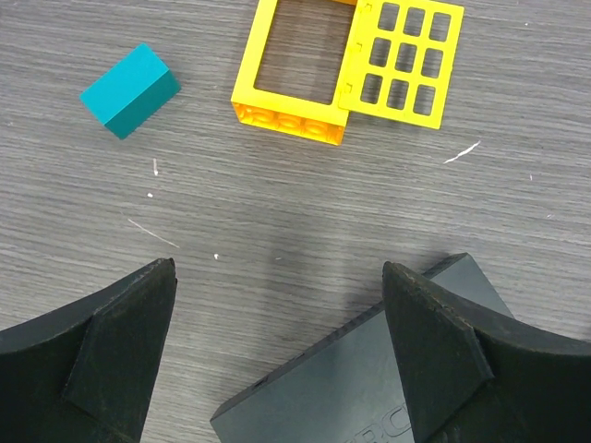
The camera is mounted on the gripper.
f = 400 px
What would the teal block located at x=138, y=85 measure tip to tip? 1.9 inches
